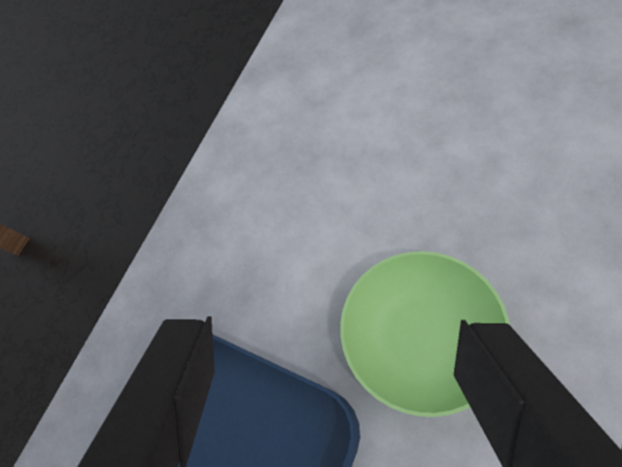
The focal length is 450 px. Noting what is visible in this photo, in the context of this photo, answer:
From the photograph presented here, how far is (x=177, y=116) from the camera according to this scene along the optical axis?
154.1 cm

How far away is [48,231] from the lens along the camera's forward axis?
1480 mm

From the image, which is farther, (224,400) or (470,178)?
(470,178)

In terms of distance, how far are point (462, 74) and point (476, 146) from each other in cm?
9.8

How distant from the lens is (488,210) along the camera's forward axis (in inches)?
17.76

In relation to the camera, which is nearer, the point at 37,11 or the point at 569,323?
the point at 569,323

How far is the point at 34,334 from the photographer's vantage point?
1.34 metres

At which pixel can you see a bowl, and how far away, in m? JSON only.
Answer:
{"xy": [414, 329], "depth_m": 0.420}

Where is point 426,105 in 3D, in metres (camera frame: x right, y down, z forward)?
(0.131, -0.146, 0.515)

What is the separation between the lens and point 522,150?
46.7cm

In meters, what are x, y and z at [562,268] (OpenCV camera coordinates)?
(0.229, 0.031, 0.415)

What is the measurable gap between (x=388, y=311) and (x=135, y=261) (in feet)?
0.99

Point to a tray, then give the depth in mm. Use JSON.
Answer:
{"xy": [270, 417], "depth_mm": 420}

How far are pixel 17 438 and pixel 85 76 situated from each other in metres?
1.30

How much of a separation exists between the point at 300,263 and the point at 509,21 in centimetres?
37.5

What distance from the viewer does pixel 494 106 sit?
494 millimetres

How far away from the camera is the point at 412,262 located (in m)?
0.42

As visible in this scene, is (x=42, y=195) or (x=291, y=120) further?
(x=42, y=195)

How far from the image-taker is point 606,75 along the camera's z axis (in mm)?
477
